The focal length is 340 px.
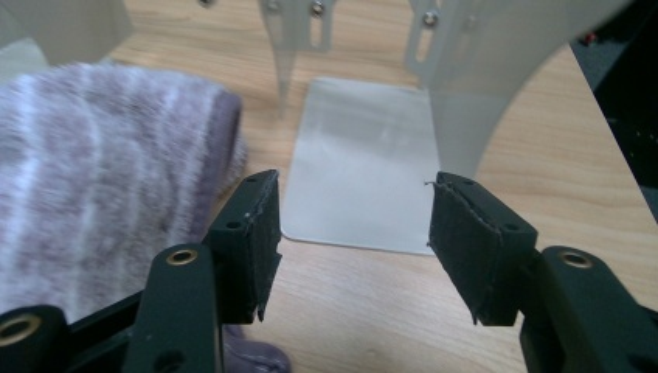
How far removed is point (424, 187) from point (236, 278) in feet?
0.453

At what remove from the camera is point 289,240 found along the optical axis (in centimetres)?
16.2

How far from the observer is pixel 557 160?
0.681 feet

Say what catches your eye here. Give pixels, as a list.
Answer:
- cloth (100, 156)

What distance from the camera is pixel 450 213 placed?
91mm

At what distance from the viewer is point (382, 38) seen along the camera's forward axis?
11.60 inches

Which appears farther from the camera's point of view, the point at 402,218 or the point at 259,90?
the point at 259,90

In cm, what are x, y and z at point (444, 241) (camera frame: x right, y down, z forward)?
(3.3, 1.6, 9.5)

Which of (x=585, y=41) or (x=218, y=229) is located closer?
(x=218, y=229)

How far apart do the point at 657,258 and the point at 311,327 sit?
0.571 ft

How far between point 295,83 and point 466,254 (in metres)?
0.194

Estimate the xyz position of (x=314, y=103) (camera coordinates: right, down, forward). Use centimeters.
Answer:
(-1.0, -5.6, 23.0)

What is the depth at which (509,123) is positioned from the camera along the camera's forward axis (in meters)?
0.229

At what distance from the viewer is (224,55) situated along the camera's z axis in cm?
26.2

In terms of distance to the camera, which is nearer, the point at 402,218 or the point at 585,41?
the point at 402,218

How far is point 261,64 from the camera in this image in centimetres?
25.7

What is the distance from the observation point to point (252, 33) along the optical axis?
0.286m

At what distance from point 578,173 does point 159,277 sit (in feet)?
0.758
